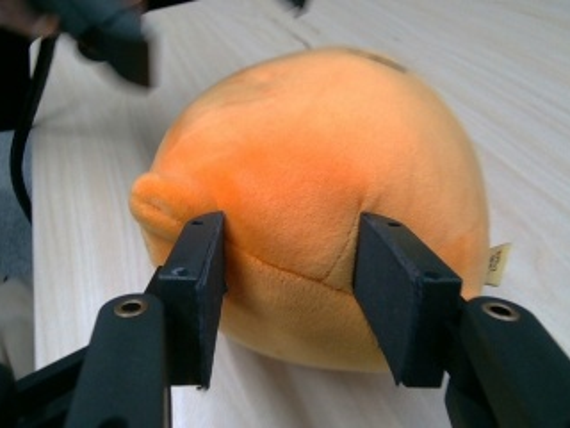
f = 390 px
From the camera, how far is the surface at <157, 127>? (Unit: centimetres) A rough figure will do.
30 cm.
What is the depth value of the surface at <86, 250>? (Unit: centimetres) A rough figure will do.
21 cm.
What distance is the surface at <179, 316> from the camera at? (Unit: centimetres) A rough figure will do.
7 cm.
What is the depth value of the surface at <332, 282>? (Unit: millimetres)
99 mm.
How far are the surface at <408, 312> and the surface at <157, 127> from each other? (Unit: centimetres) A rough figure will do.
27 cm.
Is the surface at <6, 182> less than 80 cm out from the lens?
No.
